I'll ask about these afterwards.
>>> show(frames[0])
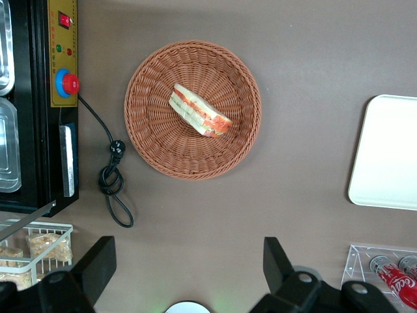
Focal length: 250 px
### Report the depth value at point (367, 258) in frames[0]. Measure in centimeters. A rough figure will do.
66 cm

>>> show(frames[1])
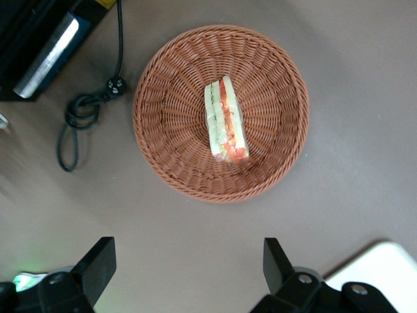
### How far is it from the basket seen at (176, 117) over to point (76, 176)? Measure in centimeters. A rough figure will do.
25 cm

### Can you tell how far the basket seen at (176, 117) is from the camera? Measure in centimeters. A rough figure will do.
47 cm

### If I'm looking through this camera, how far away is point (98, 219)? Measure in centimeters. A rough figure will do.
55 cm

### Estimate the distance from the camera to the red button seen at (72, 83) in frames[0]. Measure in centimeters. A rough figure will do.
52 cm

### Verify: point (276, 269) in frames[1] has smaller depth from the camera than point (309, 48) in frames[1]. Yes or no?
yes

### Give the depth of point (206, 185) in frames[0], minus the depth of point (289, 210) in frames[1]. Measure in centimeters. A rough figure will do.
13 cm

